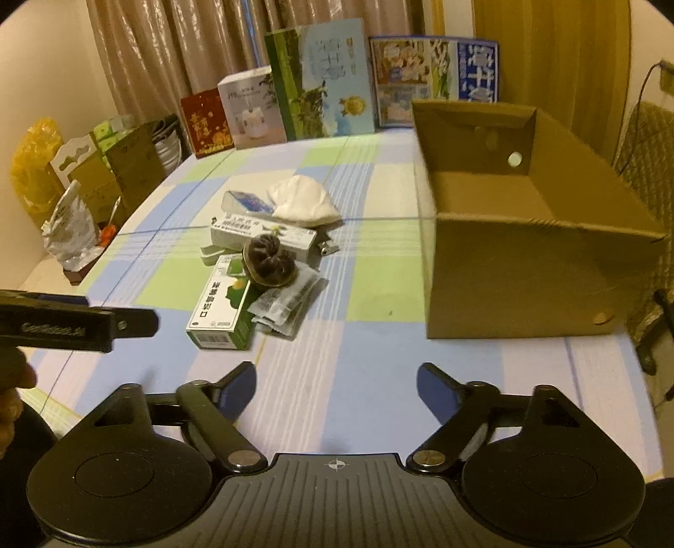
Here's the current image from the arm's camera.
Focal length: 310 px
is point (x=169, y=171) closer than 0.9 m to the camera
Answer yes or no.
no
is point (x=211, y=407) closer than 0.03 m to the camera
Answer yes or no.
no
is point (x=214, y=295) closer than 0.4 m to the camera
Answer yes or no.
yes
is point (x=126, y=200) closer than 0.6 m to the camera
Answer yes or no.
no
is point (x=395, y=439) closer than 0.1 m to the camera
Answer yes or no.
no
is point (x=596, y=374) closer than 0.5 m to the camera
Answer yes or no.
yes
